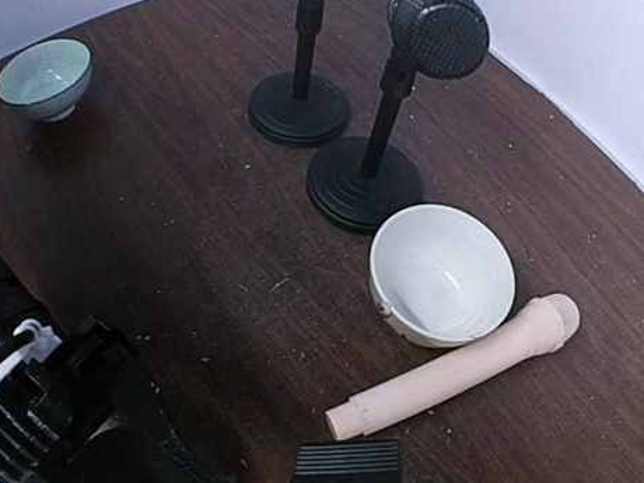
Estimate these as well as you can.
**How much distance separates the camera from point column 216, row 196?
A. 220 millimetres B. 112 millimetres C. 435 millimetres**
C

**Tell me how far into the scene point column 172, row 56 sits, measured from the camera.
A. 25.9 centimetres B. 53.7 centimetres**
B

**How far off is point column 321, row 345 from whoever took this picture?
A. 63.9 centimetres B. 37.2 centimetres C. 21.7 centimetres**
B

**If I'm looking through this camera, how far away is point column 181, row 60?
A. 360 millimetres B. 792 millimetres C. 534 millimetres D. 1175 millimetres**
C

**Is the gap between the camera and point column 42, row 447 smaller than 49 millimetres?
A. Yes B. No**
B

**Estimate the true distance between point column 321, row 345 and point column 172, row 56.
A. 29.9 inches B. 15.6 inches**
B

